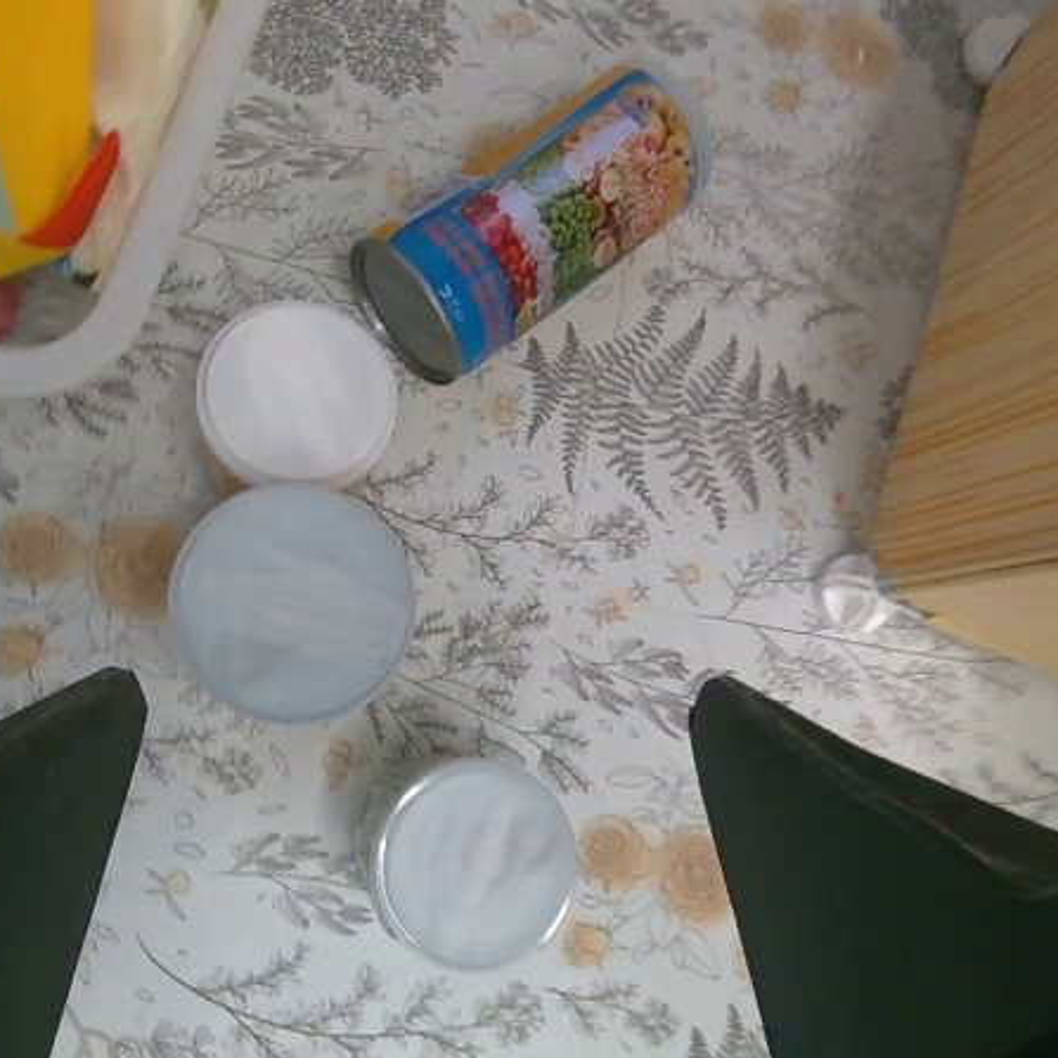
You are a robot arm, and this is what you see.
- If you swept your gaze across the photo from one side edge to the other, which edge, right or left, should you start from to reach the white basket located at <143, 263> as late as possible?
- Right.
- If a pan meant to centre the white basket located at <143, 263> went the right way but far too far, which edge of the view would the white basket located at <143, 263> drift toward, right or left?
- Right.
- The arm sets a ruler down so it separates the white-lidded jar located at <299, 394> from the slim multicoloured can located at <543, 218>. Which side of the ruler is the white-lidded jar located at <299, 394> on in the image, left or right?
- Left.
